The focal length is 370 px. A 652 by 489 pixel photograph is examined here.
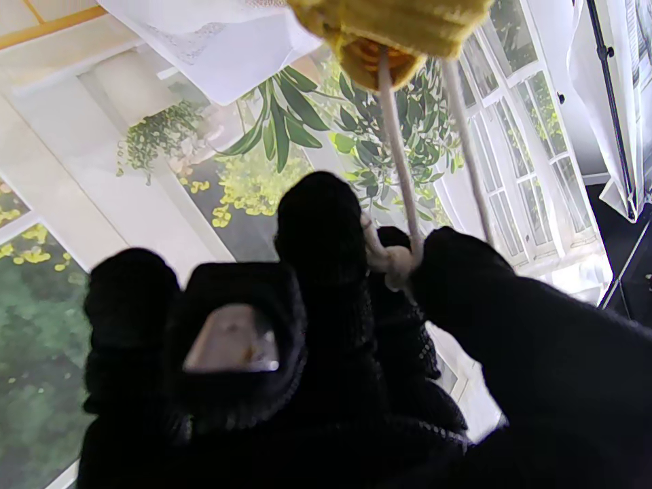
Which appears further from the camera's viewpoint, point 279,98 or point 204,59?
point 279,98

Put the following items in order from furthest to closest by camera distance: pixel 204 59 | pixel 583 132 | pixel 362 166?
pixel 583 132, pixel 362 166, pixel 204 59

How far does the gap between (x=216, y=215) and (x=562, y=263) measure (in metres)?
1.017

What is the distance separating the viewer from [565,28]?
43.87 inches

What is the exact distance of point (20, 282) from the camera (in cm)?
32.7

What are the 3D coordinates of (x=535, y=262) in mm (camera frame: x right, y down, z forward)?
(542, 46, 999)

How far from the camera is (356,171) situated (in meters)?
0.595

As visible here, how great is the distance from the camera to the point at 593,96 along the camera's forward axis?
4.157 feet

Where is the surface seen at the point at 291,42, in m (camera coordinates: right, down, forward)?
(-0.050, -0.281, 0.509)

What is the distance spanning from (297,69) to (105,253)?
352 mm

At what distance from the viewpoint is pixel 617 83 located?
1232 millimetres

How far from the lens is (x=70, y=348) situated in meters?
0.350

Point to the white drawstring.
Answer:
(396, 155)

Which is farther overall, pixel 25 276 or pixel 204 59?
pixel 204 59

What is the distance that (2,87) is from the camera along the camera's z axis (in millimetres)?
324

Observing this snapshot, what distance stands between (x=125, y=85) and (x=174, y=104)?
0.053 metres

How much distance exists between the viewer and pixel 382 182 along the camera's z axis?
629 millimetres

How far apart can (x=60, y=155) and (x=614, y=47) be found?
1.470 metres
